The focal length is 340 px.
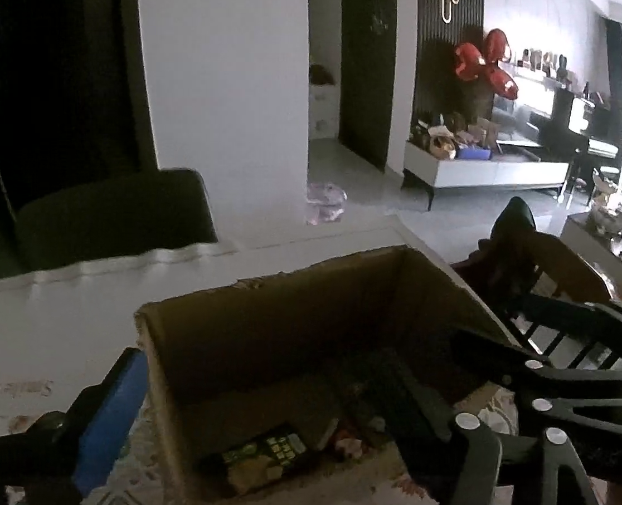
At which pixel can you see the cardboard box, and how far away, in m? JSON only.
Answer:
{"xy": [319, 329], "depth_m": 0.303}

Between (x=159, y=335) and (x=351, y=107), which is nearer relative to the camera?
(x=159, y=335)

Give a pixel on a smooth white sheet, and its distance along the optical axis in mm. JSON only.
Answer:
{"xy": [40, 329], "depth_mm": 355}

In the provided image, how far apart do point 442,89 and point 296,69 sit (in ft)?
5.191

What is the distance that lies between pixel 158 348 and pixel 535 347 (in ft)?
2.011

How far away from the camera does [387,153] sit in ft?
8.882

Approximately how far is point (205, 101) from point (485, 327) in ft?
3.793

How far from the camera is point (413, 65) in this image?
2098 mm

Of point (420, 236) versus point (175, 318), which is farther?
point (420, 236)

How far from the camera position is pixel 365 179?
2.695m

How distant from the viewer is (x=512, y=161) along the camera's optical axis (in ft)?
7.716

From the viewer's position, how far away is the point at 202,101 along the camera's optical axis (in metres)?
1.083

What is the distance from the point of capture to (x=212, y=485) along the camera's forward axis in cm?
23.0

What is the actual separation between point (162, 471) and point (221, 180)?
1.172 metres

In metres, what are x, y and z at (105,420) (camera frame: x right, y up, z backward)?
(-0.056, -0.048, -0.075)

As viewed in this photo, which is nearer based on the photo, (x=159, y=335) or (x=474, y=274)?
(x=159, y=335)

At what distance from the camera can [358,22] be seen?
8.424 feet

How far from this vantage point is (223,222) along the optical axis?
1397 millimetres

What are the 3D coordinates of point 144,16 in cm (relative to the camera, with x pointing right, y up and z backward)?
(-50.8, 78.9, -82.7)
